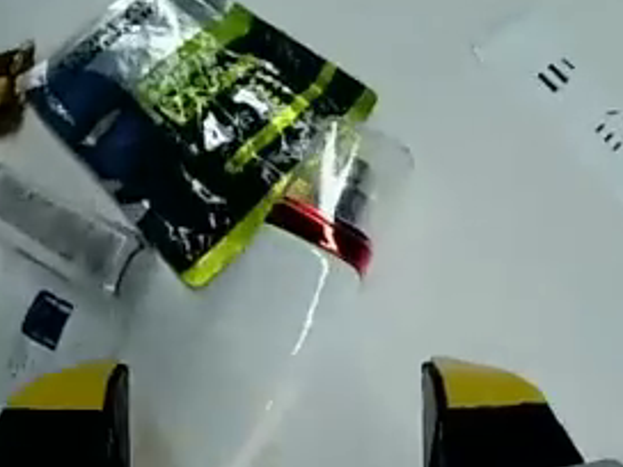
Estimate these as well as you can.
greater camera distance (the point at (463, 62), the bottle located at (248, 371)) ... point at (463, 62)
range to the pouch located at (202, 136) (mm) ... 212
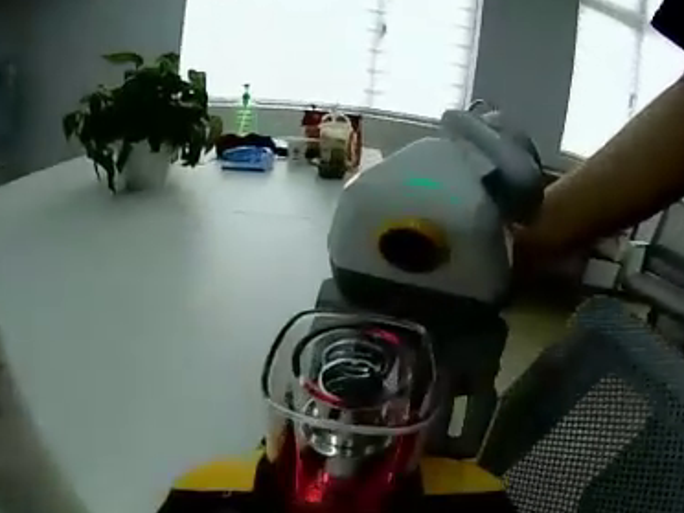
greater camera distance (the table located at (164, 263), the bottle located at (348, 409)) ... table
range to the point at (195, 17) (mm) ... 1989
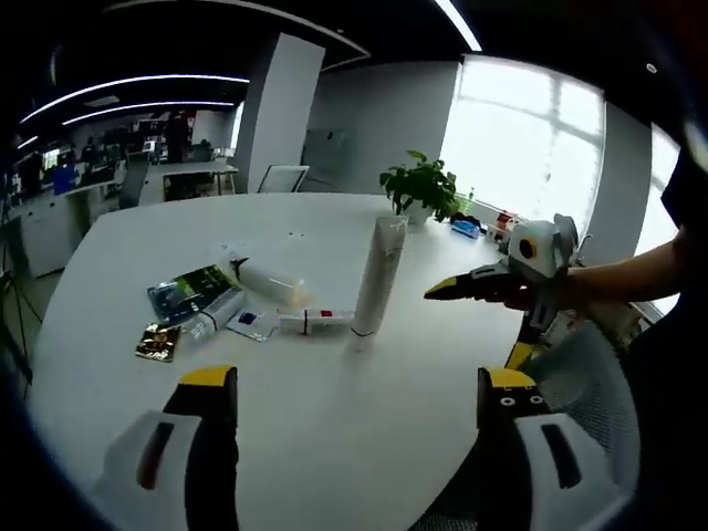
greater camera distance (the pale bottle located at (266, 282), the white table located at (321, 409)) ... pale bottle
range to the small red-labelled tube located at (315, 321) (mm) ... 308
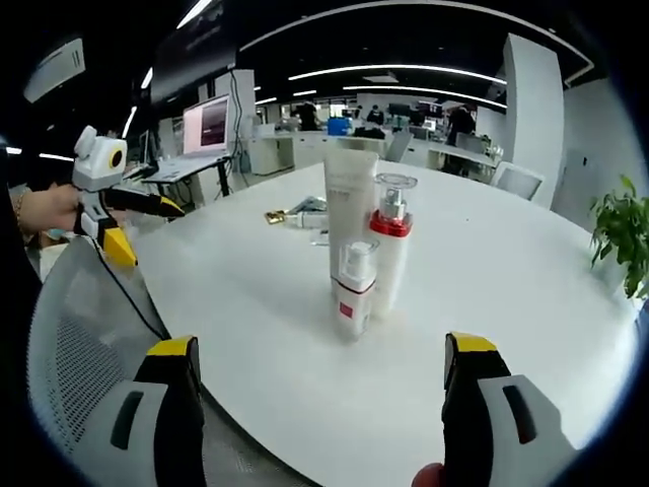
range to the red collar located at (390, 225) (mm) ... 184
